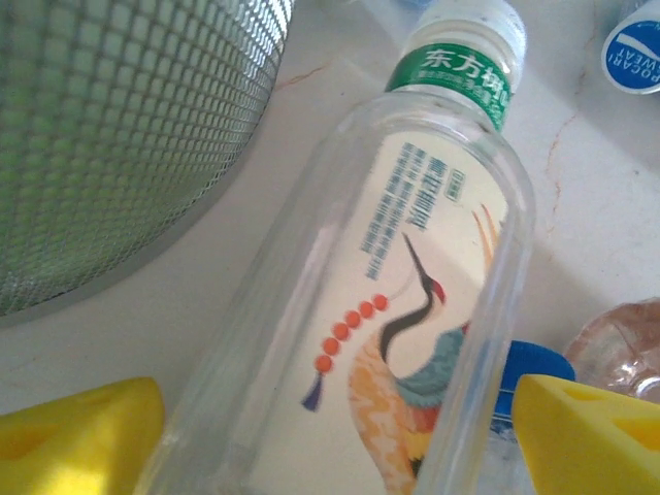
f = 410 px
What is the depth separation between the bin at (113, 134) and the spot at (252, 170), the farther of the two? [inches] Use a full sentence.
=> From the viewpoint, the spot at (252, 170) is farther than the bin at (113, 134) by approximately 3.1 inches.
What is the depth separation between the spot at (645, 382) and the spot at (567, 104), the farther of the two? [inches] Use a full sentence.
=> From the viewpoint, the spot at (567, 104) is farther than the spot at (645, 382) by approximately 1.2 inches.
What is the depth separation between the spot at (61, 253) and the spot at (13, 334), the farther of the two? [inches] Use a full sentence.
=> From the viewpoint, the spot at (13, 334) is farther than the spot at (61, 253) by approximately 1.4 inches.
What is the depth separation between the spot at (487, 256) and the spot at (226, 319), the farther of the two? [inches] Use a full sentence.
=> From the viewpoint, the spot at (226, 319) is farther than the spot at (487, 256) by approximately 1.7 inches.
What's the distance between the spot at (13, 334) and the bin at (113, 134)? [inches] Use a full sentence.
=> Taking depth into account, the spot at (13, 334) and the bin at (113, 134) are 3.4 inches apart.
